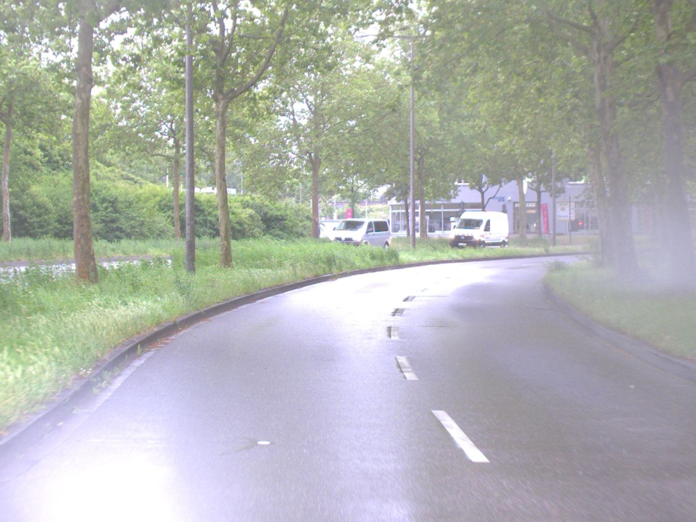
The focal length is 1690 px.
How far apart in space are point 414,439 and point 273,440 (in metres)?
1.03

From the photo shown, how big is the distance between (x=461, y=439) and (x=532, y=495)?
237 cm

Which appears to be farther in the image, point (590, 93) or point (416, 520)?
point (590, 93)

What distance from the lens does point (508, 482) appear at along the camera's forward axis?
412 inches

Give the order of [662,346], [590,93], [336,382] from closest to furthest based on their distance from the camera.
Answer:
1. [336,382]
2. [662,346]
3. [590,93]

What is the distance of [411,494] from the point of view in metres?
9.94

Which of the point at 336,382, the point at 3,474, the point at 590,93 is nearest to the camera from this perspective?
the point at 3,474

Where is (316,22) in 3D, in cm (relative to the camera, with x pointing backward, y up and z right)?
(-4674, 654, -87)

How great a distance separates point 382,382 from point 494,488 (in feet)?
21.5

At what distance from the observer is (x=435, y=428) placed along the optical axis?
13020mm

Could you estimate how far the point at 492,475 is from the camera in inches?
421

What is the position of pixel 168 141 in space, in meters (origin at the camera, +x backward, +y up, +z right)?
(-78.89, 5.53, -8.39)

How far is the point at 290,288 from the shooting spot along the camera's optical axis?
37496mm

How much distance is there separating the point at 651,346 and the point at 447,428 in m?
8.21

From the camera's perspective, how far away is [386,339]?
22.4 metres

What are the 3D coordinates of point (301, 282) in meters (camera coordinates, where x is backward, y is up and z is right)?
(-39.54, -0.49, -1.10)

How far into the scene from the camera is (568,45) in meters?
47.0

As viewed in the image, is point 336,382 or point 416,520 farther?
point 336,382

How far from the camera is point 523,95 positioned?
5284 centimetres

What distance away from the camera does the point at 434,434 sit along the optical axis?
42.4 feet

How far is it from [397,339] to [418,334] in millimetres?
1475

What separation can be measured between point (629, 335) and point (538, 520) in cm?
1422

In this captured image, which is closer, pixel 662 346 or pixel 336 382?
pixel 336 382
